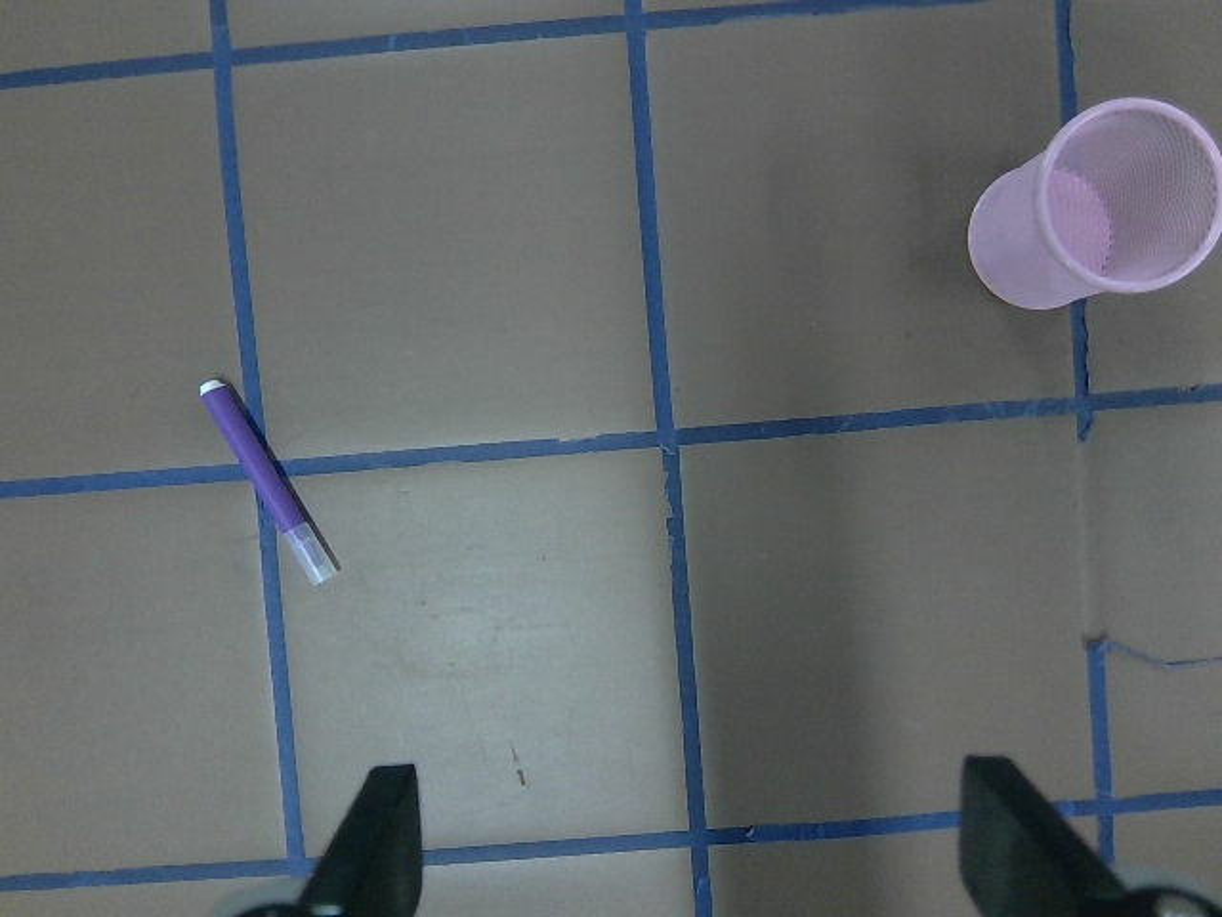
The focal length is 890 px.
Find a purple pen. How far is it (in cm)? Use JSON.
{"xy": [264, 480], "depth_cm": 52.1}
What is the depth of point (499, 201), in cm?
51.8
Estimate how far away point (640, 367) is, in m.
0.521
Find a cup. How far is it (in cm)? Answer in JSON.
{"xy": [1093, 203], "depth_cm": 50.6}
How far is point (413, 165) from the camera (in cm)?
51.9
